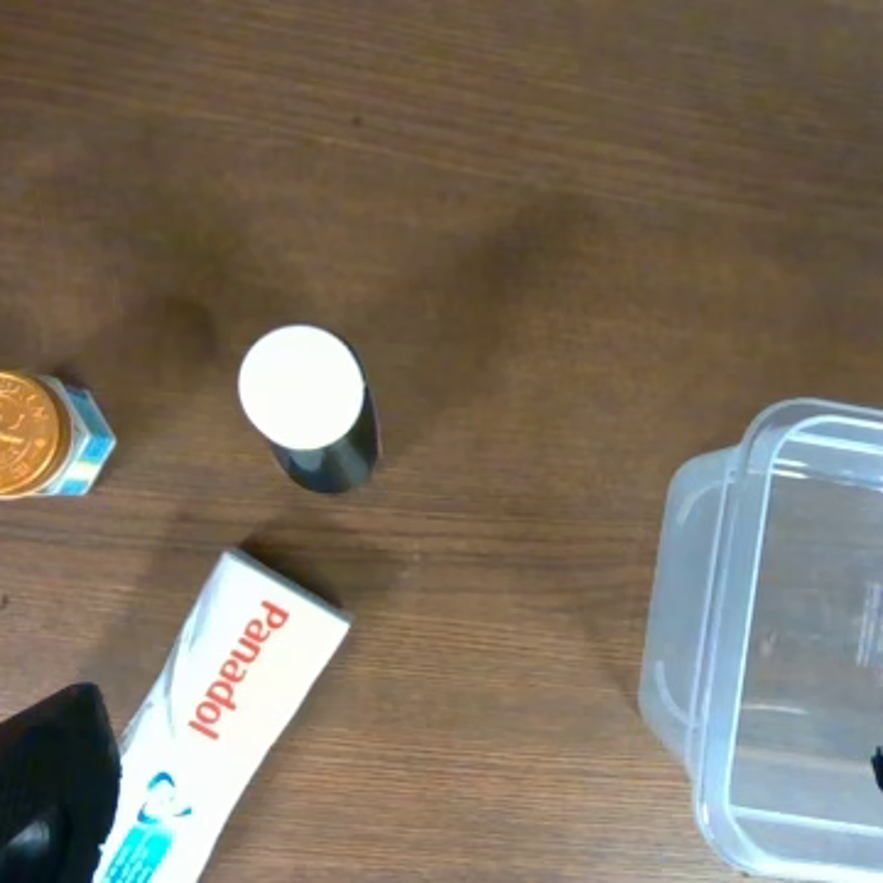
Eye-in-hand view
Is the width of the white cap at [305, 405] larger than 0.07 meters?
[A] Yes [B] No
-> [B]
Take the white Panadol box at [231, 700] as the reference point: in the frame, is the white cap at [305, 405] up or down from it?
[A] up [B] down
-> [A]
